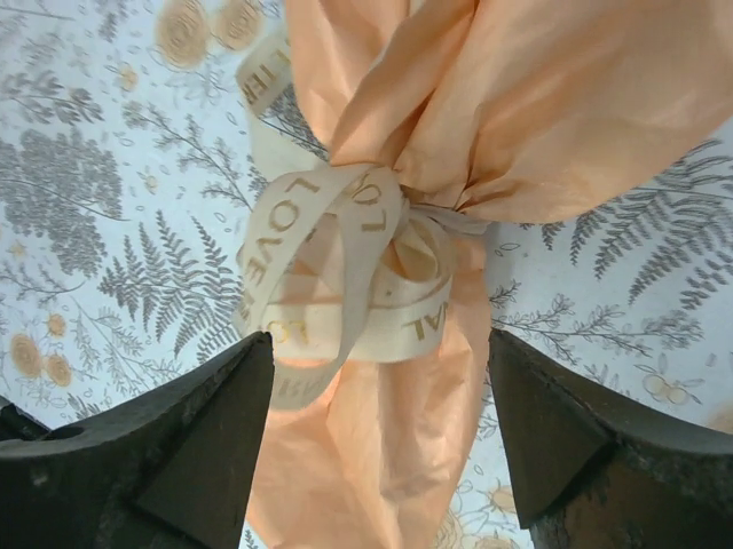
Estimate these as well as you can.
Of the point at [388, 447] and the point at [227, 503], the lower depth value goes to the point at [227, 503].
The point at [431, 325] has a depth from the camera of 7.5 inches.
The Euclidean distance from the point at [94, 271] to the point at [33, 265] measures 2.7 inches.
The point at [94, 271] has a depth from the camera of 14.4 inches.
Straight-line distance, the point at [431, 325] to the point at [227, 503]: 4.2 inches.
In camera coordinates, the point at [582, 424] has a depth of 3.1 inches.
